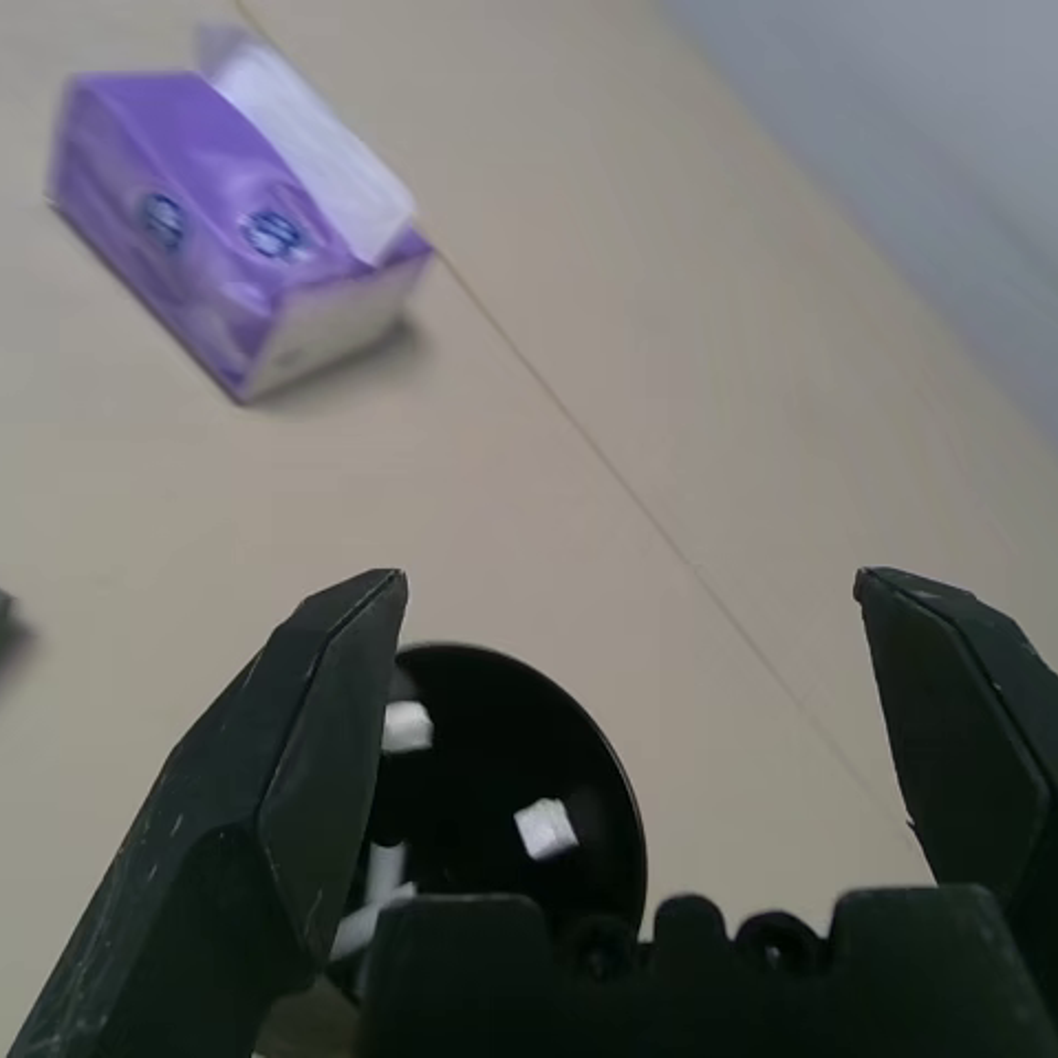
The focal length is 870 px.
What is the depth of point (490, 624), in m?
0.359
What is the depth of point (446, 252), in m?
0.490
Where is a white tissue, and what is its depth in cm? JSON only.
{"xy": [355, 188], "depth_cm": 33.2}
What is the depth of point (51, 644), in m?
0.261
